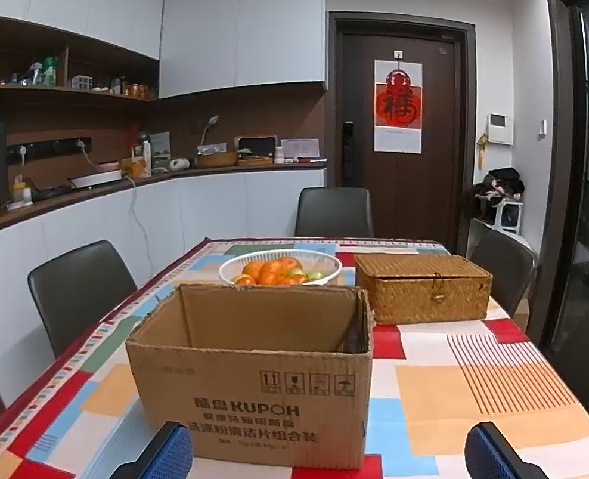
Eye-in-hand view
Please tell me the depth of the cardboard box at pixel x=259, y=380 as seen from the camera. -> In camera coordinates, the cardboard box at pixel x=259, y=380 has a depth of 29.8 cm.
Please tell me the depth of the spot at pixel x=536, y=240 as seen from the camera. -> In camera coordinates, the spot at pixel x=536, y=240 has a depth of 178.9 cm.
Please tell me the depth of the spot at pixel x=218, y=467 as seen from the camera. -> In camera coordinates, the spot at pixel x=218, y=467 has a depth of 33.2 cm.
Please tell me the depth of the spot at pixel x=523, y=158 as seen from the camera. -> In camera coordinates, the spot at pixel x=523, y=158 has a depth of 198.3 cm.
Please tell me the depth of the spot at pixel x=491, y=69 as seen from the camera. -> In camera coordinates, the spot at pixel x=491, y=69 has a depth of 207.1 cm.
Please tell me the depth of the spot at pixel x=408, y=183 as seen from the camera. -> In camera coordinates, the spot at pixel x=408, y=183 has a depth of 251.3 cm.
